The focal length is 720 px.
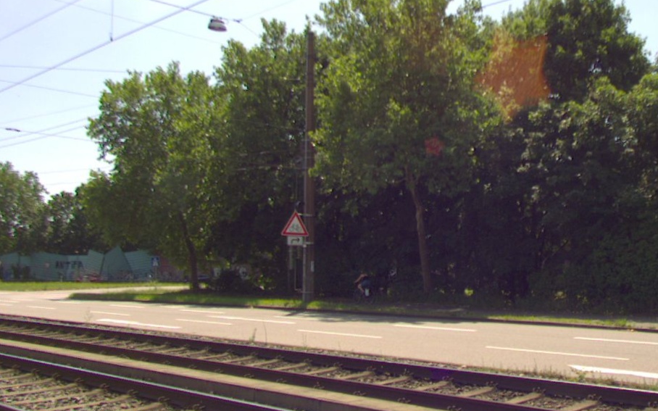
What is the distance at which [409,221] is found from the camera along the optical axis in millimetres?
35793

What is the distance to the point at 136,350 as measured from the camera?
13628 mm

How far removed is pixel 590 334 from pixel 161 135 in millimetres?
35747

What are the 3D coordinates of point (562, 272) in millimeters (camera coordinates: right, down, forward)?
(9131, 2543, 27270)

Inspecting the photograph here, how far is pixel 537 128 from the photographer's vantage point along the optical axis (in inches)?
1121

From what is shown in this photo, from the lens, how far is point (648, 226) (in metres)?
23.1

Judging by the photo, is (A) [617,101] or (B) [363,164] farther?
(B) [363,164]

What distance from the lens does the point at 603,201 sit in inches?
959

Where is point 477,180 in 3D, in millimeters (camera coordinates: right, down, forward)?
(6225, -1021, 29873)

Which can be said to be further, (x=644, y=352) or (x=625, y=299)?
(x=625, y=299)

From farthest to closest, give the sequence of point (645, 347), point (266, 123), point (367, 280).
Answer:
1. point (266, 123)
2. point (367, 280)
3. point (645, 347)

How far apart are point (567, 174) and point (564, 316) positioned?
5036mm

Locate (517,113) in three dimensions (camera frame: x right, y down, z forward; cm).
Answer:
(762, -360, 2856)

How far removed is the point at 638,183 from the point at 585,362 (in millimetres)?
13690

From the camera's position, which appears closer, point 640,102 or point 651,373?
point 651,373

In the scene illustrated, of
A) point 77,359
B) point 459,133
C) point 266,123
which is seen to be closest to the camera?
point 77,359

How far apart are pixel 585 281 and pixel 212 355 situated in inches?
661

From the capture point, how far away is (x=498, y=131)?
90.8ft

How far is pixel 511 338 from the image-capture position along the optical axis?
53.8 feet

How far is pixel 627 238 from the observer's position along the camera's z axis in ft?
80.6

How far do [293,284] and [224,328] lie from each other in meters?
22.5

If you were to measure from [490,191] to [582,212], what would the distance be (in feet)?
11.7

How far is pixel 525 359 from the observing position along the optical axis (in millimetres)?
11895
